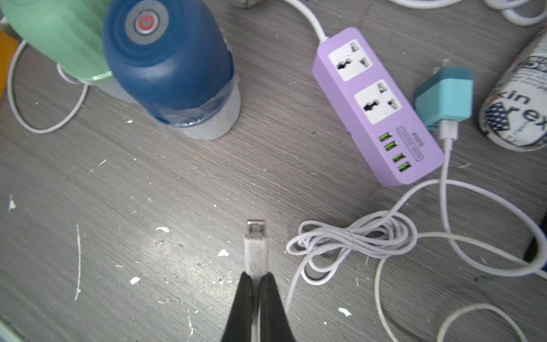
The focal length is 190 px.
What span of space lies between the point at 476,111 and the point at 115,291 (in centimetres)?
43.8

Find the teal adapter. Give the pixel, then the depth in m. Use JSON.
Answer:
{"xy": [444, 97], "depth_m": 0.169}

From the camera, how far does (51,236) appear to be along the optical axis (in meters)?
0.232

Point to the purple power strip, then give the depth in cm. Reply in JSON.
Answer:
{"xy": [376, 103], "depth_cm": 18.6}

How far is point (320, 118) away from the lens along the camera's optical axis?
0.721ft

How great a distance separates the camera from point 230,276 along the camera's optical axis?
206 mm

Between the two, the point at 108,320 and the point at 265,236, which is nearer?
the point at 265,236

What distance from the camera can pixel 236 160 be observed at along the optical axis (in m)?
0.223

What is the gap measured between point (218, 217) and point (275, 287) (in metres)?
0.147

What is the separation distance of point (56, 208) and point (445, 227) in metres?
0.427

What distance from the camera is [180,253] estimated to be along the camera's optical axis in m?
0.215

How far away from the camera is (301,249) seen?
0.205 meters

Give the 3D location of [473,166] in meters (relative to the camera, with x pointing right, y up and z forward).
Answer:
(0.219, 0.006, 0.198)

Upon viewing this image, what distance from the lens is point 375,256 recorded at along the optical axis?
0.600 ft

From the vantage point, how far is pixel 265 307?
0.070 m

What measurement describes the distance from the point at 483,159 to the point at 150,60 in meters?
0.314

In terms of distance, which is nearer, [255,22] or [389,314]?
[389,314]

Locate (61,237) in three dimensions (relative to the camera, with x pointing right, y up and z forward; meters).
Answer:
(-0.244, -0.073, 0.231)

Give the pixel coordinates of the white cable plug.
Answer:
(255, 242)

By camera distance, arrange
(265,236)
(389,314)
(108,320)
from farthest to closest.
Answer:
(108,320) > (389,314) > (265,236)

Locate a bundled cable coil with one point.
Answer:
[355,236]
